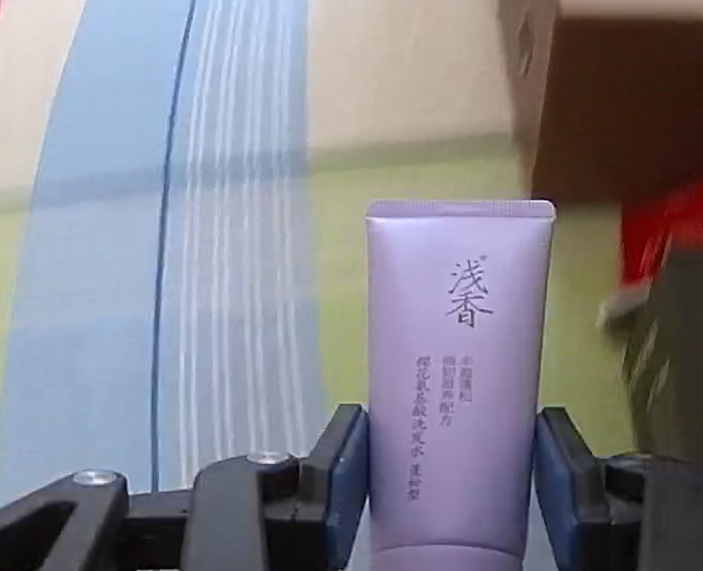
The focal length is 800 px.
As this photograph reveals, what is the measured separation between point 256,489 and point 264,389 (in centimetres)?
22.7

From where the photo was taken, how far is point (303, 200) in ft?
1.23

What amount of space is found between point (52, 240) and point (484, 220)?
29.5 cm

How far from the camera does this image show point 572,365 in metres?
0.32

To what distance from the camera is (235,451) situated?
312 mm

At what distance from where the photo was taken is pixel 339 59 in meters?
0.42

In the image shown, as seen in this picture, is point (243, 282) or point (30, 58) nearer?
point (243, 282)

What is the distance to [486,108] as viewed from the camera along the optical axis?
0.40 meters

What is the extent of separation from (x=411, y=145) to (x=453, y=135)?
22 millimetres

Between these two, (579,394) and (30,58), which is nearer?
(579,394)

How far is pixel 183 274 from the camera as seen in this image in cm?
35.9

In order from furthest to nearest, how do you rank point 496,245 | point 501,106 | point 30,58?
1. point 30,58
2. point 501,106
3. point 496,245

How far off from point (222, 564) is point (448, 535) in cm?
6.5

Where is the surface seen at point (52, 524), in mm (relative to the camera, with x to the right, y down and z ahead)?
(-38, 30, 92)

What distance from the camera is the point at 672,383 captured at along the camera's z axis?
232 mm

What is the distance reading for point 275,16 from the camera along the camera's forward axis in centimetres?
44.6

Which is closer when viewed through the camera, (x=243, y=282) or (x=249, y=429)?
(x=249, y=429)

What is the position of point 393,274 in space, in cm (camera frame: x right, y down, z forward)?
(0.7, -0.2, 13.8)

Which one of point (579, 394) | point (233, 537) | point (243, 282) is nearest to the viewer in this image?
point (233, 537)

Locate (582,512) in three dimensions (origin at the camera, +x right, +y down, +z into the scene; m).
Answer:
(0.031, 0.032, 0.103)

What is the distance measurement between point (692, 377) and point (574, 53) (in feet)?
0.40

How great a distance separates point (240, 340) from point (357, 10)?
216 millimetres

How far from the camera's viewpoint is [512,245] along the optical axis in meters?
0.13
